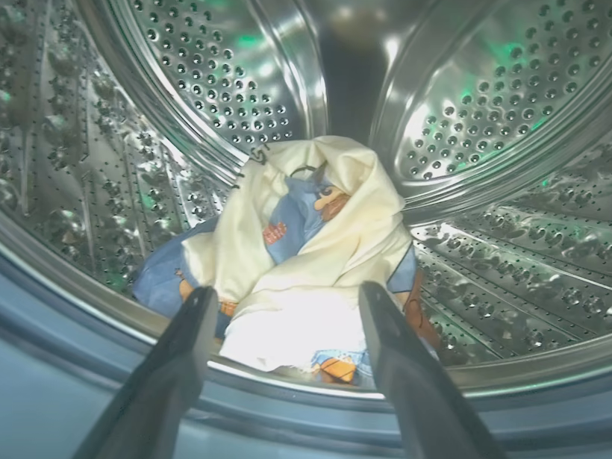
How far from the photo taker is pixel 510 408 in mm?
155

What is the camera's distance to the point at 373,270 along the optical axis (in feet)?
0.705

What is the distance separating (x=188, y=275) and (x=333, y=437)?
120 mm

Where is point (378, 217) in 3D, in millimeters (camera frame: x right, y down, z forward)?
(41, -6, 206)

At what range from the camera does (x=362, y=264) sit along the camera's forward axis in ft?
0.708

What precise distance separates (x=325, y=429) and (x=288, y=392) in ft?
0.082

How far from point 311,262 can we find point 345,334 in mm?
47

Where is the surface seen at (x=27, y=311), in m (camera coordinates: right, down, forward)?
(-0.121, 0.036, 0.152)

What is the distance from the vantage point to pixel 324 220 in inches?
8.61

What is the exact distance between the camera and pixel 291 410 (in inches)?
7.14

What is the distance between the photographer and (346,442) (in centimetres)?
17.5

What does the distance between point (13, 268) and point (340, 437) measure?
169 millimetres

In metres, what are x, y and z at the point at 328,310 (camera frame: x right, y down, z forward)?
(0.012, 0.046, 0.201)

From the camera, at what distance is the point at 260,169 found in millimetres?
237

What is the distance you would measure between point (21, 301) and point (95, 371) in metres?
0.045

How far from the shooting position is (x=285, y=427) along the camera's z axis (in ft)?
0.583

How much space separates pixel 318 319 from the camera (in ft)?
0.651

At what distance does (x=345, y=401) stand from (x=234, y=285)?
8.8 centimetres
